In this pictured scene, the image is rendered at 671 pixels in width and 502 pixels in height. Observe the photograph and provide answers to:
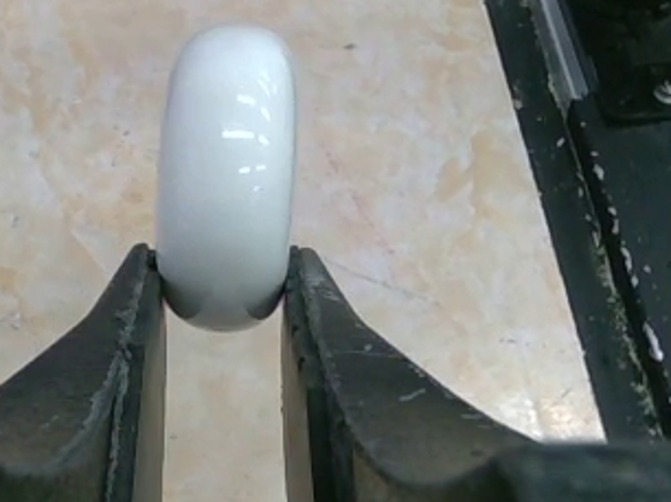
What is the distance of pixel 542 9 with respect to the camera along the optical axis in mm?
520

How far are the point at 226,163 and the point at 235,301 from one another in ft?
0.068

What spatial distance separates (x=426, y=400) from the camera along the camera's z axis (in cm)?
9.2

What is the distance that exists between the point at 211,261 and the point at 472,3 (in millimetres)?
441

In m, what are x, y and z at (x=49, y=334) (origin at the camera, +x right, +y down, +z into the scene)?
(-0.137, 0.040, 0.402)

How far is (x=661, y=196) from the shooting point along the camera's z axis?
453 millimetres

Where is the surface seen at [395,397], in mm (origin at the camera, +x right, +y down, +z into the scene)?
(6, 15, 92)

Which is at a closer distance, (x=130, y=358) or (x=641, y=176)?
(x=130, y=358)

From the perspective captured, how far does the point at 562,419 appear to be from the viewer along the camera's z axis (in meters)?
0.396

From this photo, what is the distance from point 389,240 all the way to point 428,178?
0.044 m

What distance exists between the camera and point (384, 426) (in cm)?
8.3

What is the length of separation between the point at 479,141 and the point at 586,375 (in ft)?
0.443

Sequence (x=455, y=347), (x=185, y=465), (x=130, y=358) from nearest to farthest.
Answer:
(x=130, y=358)
(x=185, y=465)
(x=455, y=347)

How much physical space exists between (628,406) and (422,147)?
16.1 centimetres

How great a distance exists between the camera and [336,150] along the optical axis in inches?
18.29

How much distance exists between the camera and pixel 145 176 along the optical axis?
45.1 centimetres

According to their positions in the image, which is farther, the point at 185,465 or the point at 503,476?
the point at 185,465

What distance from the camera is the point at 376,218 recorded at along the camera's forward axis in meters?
0.444

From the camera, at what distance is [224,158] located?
0.122 meters

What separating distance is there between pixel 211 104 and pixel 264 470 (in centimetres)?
27.7

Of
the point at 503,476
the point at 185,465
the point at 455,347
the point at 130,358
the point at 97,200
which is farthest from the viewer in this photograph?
the point at 97,200

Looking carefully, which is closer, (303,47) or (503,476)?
(503,476)

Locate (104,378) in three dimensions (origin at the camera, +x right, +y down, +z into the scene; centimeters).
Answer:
(-2.5, 1.4, 9.2)
